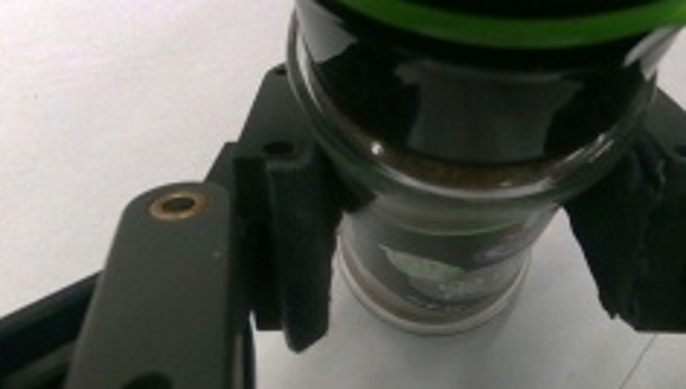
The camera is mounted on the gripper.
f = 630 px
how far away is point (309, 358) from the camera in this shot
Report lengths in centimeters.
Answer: 13.4 cm
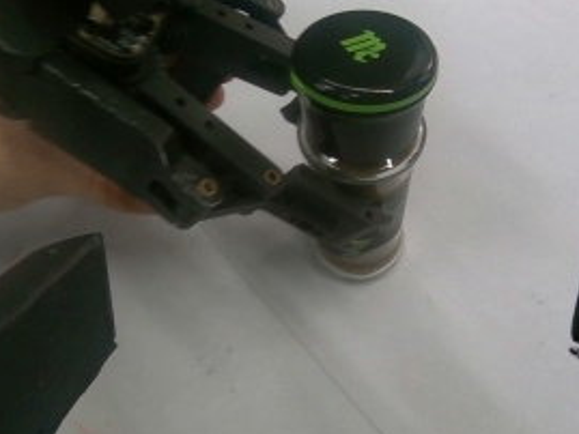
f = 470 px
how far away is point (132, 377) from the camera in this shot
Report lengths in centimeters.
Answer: 19.4 cm
